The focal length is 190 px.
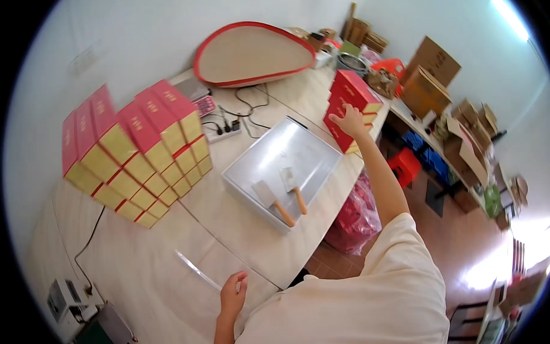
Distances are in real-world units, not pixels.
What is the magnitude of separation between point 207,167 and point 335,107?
68.9cm

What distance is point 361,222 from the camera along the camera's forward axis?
3.210 feet

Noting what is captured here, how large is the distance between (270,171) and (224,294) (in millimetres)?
442

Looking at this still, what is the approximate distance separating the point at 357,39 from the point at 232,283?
377.5 cm

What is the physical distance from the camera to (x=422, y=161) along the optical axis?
1969 millimetres

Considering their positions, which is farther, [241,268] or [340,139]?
[340,139]

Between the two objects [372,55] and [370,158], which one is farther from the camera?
[372,55]

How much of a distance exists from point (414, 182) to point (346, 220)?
161.6 centimetres

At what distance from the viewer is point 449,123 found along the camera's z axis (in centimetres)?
103.7

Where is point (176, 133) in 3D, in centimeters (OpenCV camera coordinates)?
(-28.5, -10.9, 47.3)

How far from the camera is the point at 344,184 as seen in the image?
85.2 cm

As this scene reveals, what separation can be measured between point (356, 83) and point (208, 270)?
1.002 m

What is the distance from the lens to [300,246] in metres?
0.689

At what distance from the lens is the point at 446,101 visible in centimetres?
97.8

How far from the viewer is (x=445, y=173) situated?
1.855 meters

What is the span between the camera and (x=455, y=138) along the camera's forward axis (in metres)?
1.062

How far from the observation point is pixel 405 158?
1472mm

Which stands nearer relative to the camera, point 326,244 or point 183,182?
point 183,182

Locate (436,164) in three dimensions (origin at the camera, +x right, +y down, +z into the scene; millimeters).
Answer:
(2308, -103, 1923)

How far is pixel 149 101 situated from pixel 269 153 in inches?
19.16

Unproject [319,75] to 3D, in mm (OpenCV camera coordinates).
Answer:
(354, -787, 1340)

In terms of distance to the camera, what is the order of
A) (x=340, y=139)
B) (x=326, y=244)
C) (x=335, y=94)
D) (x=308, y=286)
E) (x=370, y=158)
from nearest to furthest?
(x=308, y=286) < (x=370, y=158) < (x=335, y=94) < (x=340, y=139) < (x=326, y=244)

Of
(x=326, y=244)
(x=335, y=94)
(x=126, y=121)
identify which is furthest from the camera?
(x=326, y=244)
